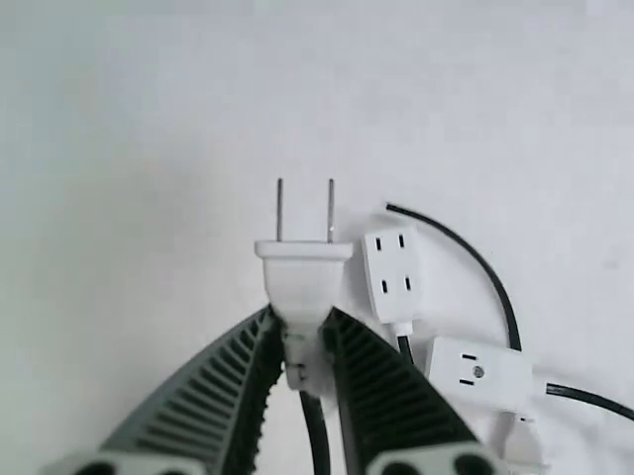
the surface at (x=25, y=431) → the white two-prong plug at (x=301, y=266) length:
252 mm
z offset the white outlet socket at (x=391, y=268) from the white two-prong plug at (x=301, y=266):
127 mm
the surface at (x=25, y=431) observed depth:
270 mm
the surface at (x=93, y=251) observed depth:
279 mm
